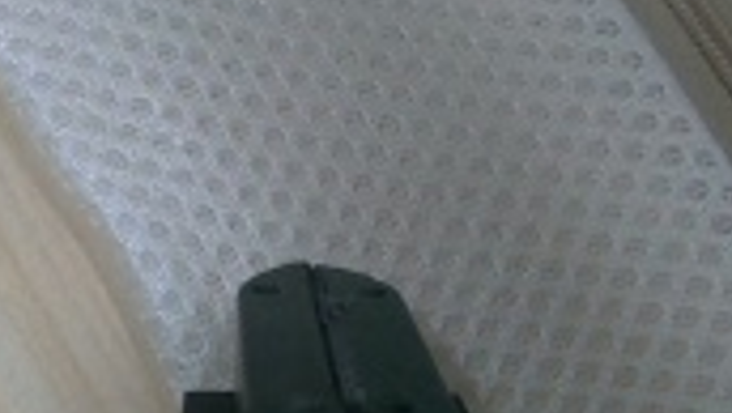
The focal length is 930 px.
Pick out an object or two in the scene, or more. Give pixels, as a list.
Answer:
- mesh bag (393, 36)

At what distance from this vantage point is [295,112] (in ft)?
0.337

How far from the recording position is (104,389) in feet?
0.349

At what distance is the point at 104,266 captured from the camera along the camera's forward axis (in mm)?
107

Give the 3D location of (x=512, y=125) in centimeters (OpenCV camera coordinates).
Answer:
(1.5, -0.8, 10.4)

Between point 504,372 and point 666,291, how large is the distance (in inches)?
0.73

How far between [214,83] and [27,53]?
0.077 ft

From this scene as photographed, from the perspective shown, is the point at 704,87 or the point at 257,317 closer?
the point at 257,317

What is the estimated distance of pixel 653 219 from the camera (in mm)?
103

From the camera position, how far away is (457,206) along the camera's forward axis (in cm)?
10.2

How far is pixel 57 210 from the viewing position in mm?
111

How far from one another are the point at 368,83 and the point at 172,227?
2.7 centimetres

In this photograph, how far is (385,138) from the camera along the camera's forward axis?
0.103m

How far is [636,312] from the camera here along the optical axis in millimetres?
101

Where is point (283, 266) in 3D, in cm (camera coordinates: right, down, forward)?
(-0.9, 0.6, 9.5)

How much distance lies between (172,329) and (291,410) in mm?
32
